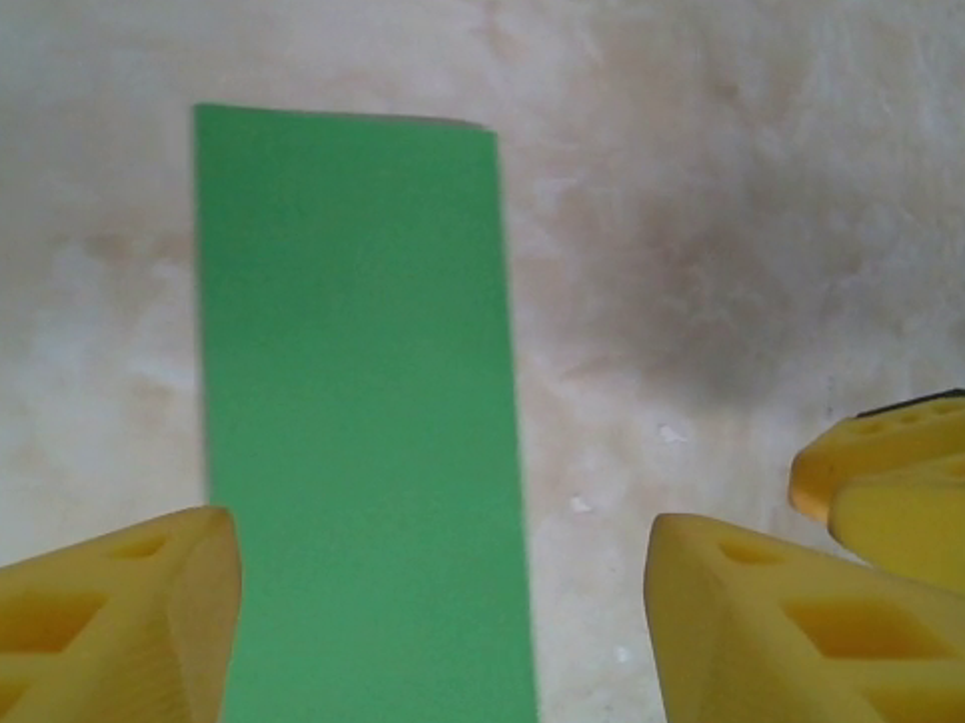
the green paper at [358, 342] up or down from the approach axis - Down.
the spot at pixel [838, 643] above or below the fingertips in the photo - Below.
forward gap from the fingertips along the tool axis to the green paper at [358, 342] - 12.2 centimeters.
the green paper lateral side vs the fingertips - Left.
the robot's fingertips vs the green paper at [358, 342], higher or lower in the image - Lower.
